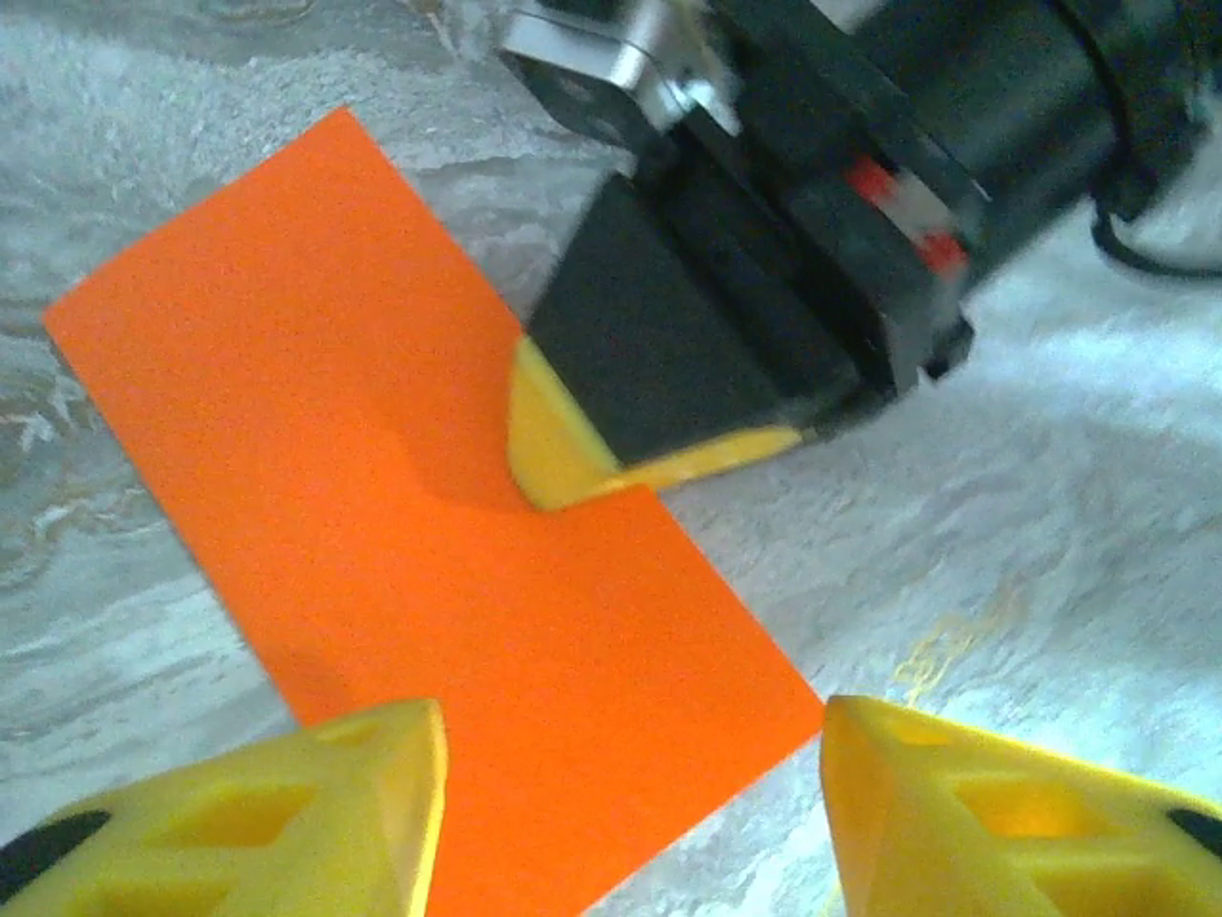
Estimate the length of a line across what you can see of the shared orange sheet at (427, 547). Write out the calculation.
Actual size ≈ 19.9 cm
Edges: (177, 218), (659, 851)
Size in the image = √((659 − 177)² + (851 − 218)²) = 796 px
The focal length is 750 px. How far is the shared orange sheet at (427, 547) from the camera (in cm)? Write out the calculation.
Distance = focal length × actual size ÷ size in the image = 750 × 19.9 ÷ 796 = 18.7 cm
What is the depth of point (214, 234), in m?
0.196
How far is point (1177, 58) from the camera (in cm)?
12.3
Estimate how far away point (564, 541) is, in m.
0.178
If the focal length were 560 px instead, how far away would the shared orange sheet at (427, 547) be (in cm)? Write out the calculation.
Distance = focal length × actual size ÷ size in the image = 560 × 19.9 ÷ 796 = 14.0 cm
